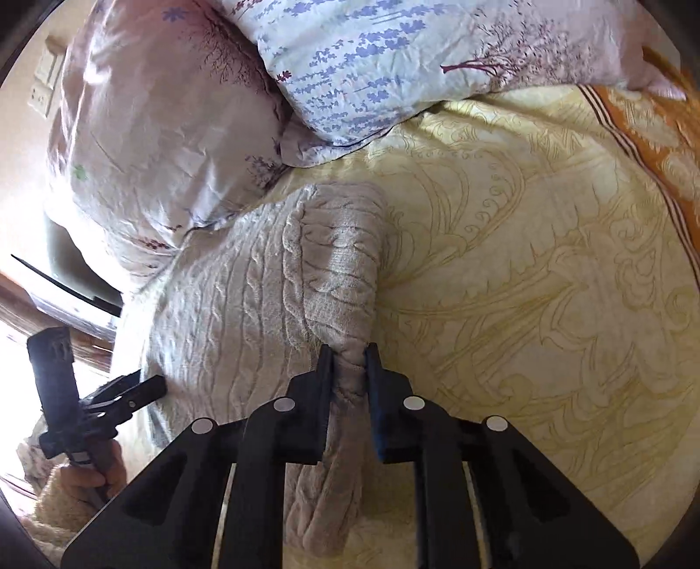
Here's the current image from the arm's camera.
**Question:** Looking at this photo, what's the depth of point (232, 262)? A rough figure will do. Don't use digits.
**Answer:** one hundred sixty-eight millimetres

**Question:** What is the range offset of point (242, 149) behind the sweater @ (245, 280)? A rough figure will do. Don't use digits.
**Answer:** sixty-eight millimetres

**Question:** Depth of point (314, 158) from the viewer? A rough figure will do. Don't use digits.
**Answer:** two hundred fifty-three millimetres

**Question:** Looking at this photo, would you say point (198, 77) is nearer to the camera than point (545, 222)?
**Answer:** nope

**Question:** Which of point (131, 322) and point (396, 425) is the camera farther from?
**Answer:** point (131, 322)

